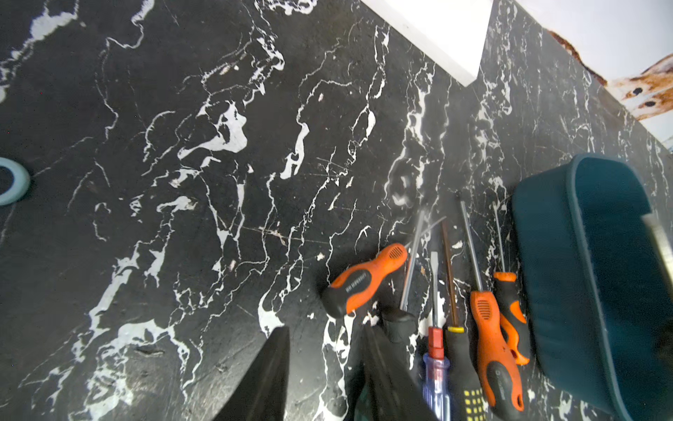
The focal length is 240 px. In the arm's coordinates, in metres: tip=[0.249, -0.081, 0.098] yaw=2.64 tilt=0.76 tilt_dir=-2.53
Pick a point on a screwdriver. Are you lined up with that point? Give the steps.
Screwdriver: at (496, 364)
Going straight down, the gripper lands at: (283, 301)
Error right in the picture ≈ 0.188 m
Error up in the picture ≈ -0.060 m
Picture right, in the arm's axes = (cos(yaw), sin(yaw)) = (cos(2.64), sin(2.64)) = (-0.877, 0.481)
Picture up, in the arm's axes = (-sin(yaw), cos(yaw)) = (-0.481, -0.877)
Move = error right × picture right + error up × picture up = 0.188 × (-0.877, 0.481) + (-0.060) × (-0.481, -0.877) = (-0.136, 0.143) m
Target = tip + move = (0.249, -0.081) + (-0.136, 0.143) = (0.113, 0.062) m
Length of the move = √((-0.136)² + 0.143²) = 0.197 m
Lined up (within 0.02 m)? 0.197 ≥ 0.02, so no
